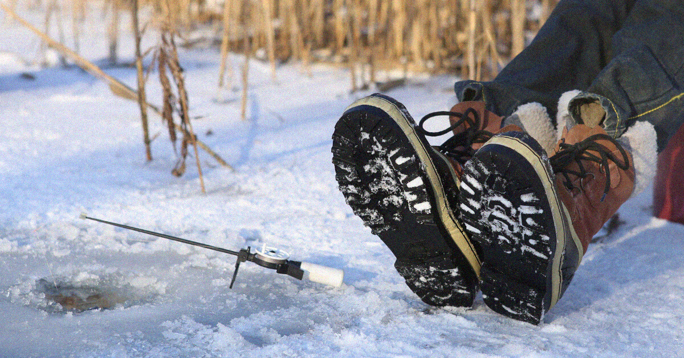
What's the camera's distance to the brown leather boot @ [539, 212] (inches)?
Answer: From the lens, the brown leather boot @ [539, 212] is about 40.3 in away.
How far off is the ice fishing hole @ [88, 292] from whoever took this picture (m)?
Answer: The distance from the camera to the ice fishing hole @ [88, 292] is 1.194 m.
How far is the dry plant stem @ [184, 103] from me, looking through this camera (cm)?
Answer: The dry plant stem @ [184, 103] sits 165.4 cm from the camera.
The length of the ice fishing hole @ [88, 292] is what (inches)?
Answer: In real life, the ice fishing hole @ [88, 292] is about 8.6 in long.
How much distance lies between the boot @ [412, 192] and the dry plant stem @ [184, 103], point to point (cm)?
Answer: The Euclidean distance from the boot @ [412, 192] to the dry plant stem @ [184, 103] measures 70.7 cm.
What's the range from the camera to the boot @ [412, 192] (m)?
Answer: In this image, the depth of the boot @ [412, 192] is roughly 1.095 m.
